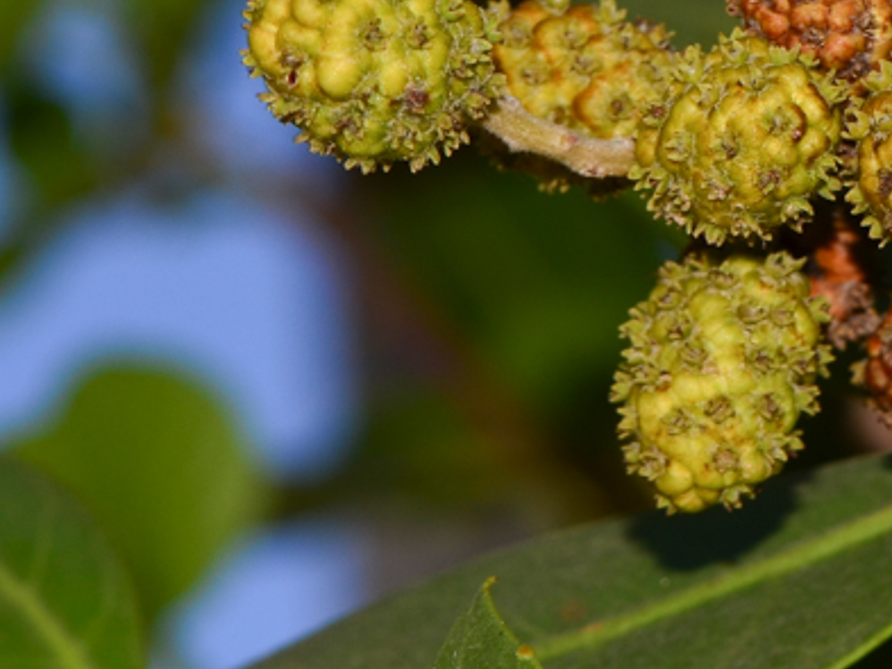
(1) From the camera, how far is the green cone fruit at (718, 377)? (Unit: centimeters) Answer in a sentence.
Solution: The green cone fruit at (718, 377) has a depth from the camera of 15.2 centimeters.
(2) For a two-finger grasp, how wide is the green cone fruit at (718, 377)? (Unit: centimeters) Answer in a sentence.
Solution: The green cone fruit at (718, 377) is roughly 0.9 centimeters across.
